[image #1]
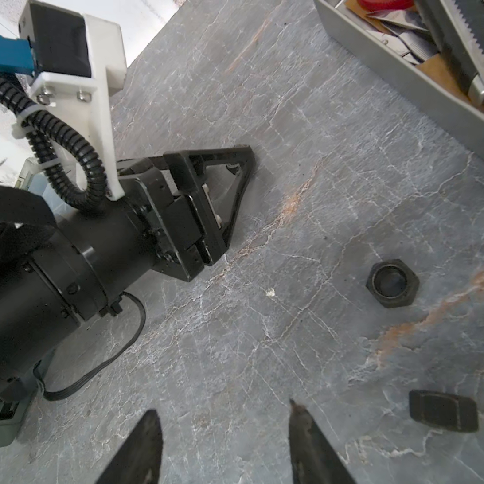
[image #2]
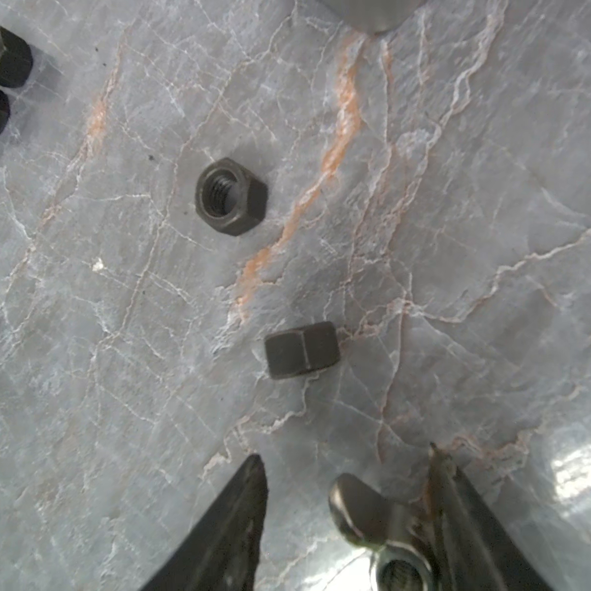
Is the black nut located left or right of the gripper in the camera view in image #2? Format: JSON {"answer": "left"}
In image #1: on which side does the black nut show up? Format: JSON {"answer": "right"}
